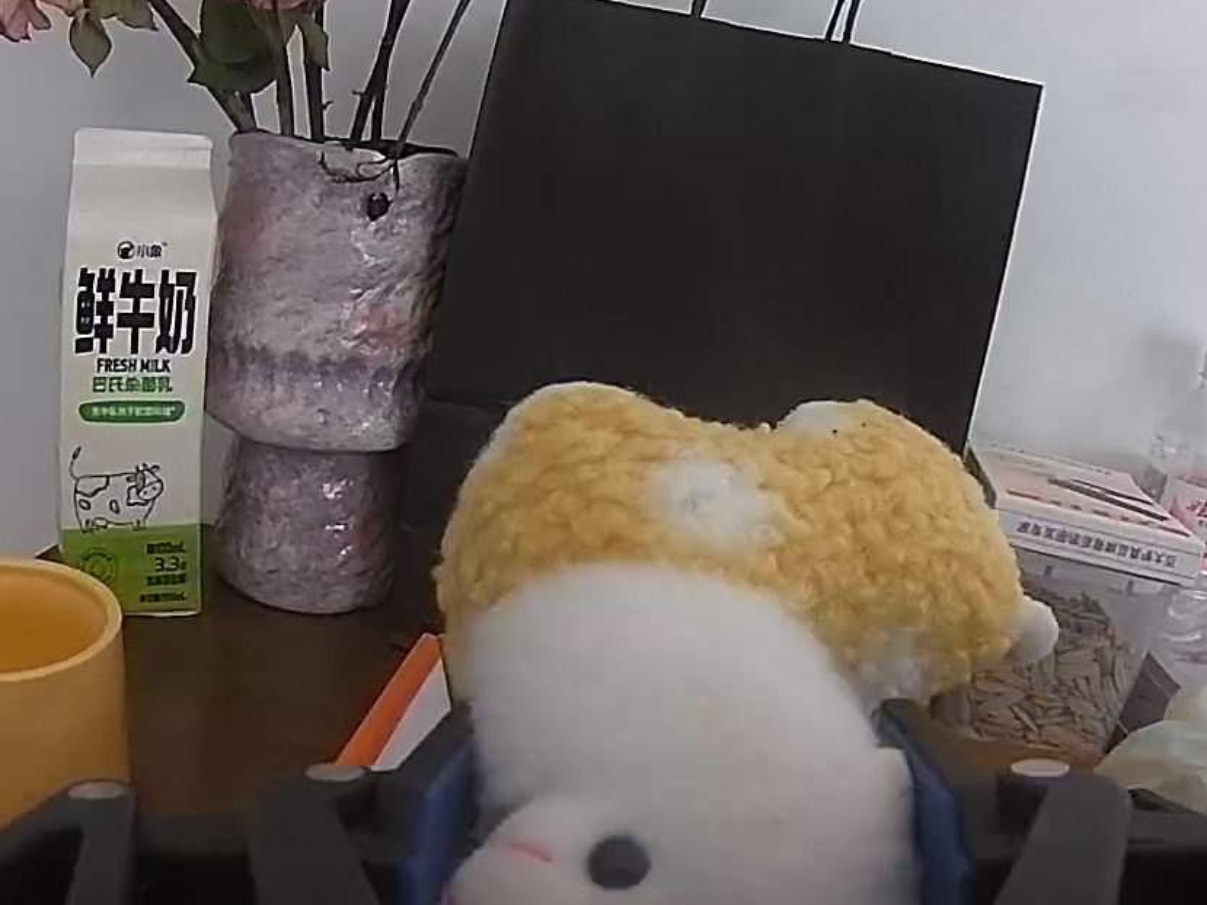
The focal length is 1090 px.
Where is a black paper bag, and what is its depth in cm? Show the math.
Pixel: (734, 223)
Endpoints: (460, 207), (994, 318)
Size in pixels = sqrt((994 - 460)^2 + (318 - 207)^2) = 545 px
Real size: about 24.9 cm
Distance from the camera = focal length * real size / size in pixels = 1090 * 24.9 / 545 = 49.8 cm
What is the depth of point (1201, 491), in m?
0.565
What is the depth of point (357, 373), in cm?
50.3
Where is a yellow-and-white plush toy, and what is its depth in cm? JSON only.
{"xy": [685, 611], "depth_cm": 13.4}
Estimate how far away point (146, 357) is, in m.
0.457
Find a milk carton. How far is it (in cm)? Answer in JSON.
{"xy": [143, 223], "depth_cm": 44.0}
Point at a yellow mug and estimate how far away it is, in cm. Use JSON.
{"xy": [13, 716], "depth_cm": 28.7}
